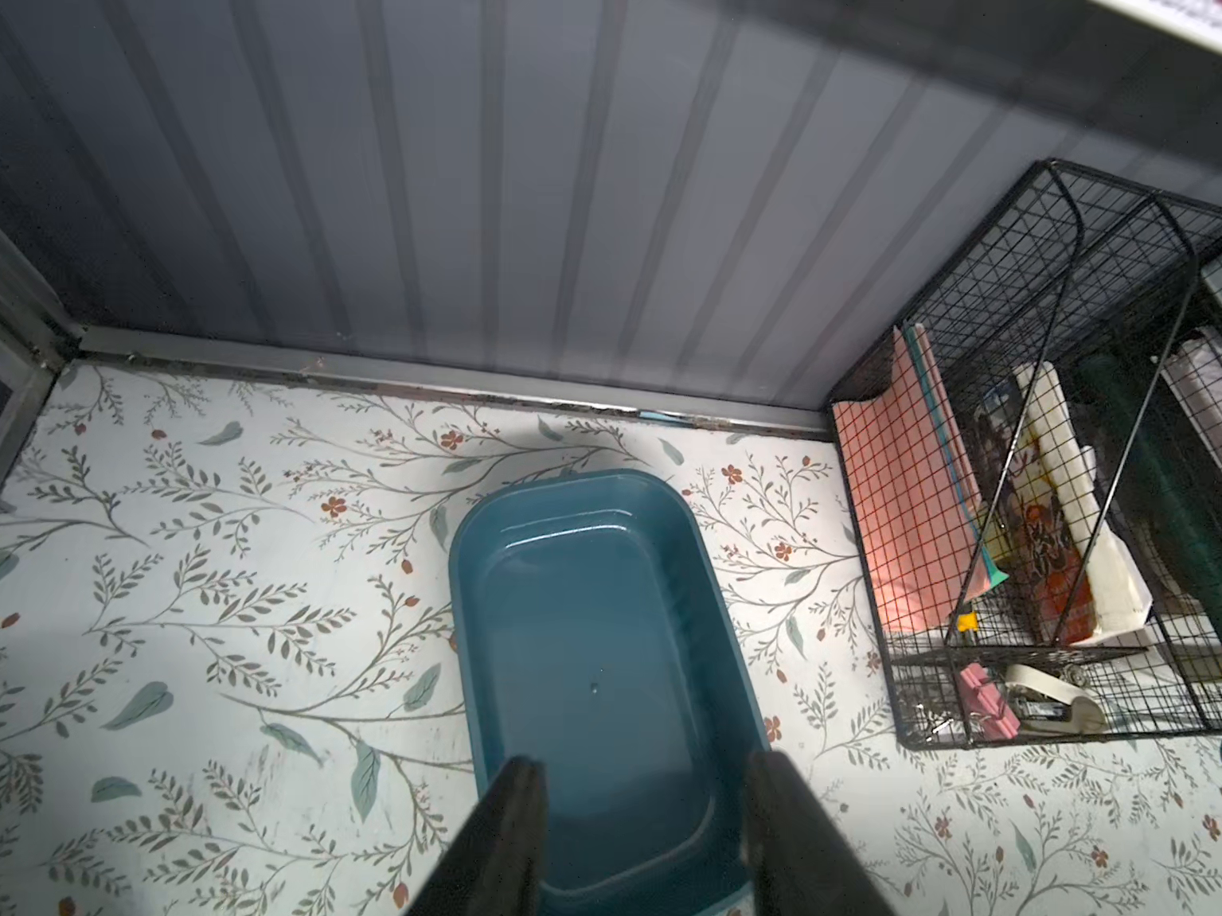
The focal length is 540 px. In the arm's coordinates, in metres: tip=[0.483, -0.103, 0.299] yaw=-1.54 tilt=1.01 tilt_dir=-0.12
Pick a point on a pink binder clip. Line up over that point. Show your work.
Pink binder clip: at (981, 698)
Going straight down, the gripper lands at: (533, 799)
Gap right in the picture ≈ 0.326 m
Gap up in the picture ≈ 0.061 m
Picture right, in the arm's axes = (cos(yaw), sin(yaw)) = (cos(-1.54), sin(-1.54)) = (0.031, -1.000)
Picture up, in the arm's axes = (-sin(yaw), cos(yaw)) = (1.000, 0.031)
Move = gap right × picture right + gap up × picture up = 0.326 × (0.031, -1.000) + 0.061 × (1.000, 0.031) = (0.071, -0.324) m
New position = tip + move = (0.483, -0.103) + (0.071, -0.324) = (0.554, -0.427) m
Length of the move = √(0.071² + (-0.324)²) = 0.332 m
Lined up before the move (within 0.02 m)? 0.332 ≥ 0.02, so no
